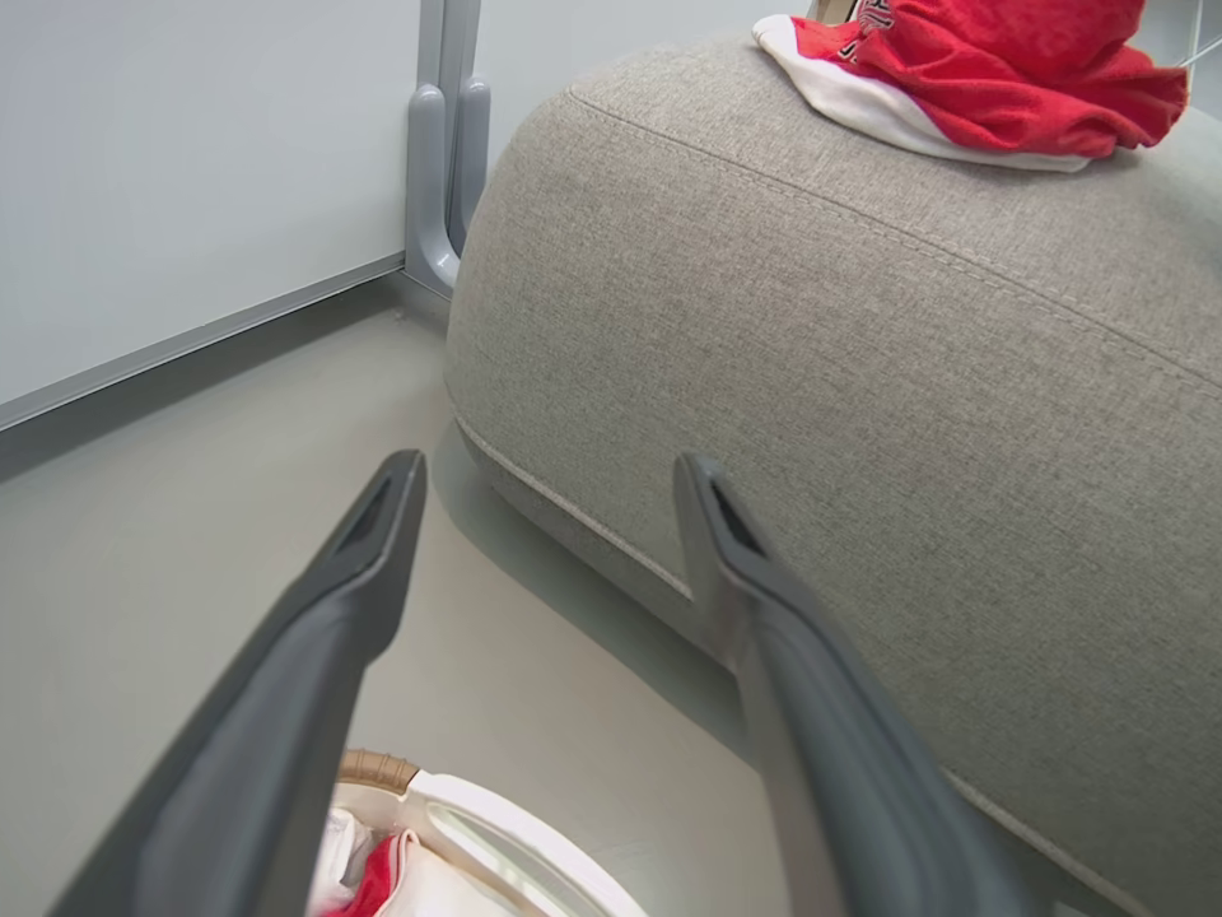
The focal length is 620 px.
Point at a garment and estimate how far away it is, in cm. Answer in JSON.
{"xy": [974, 80], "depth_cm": 23.8}
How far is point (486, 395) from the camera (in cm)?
38.4
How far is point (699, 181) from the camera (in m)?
0.27
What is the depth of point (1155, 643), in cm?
21.9
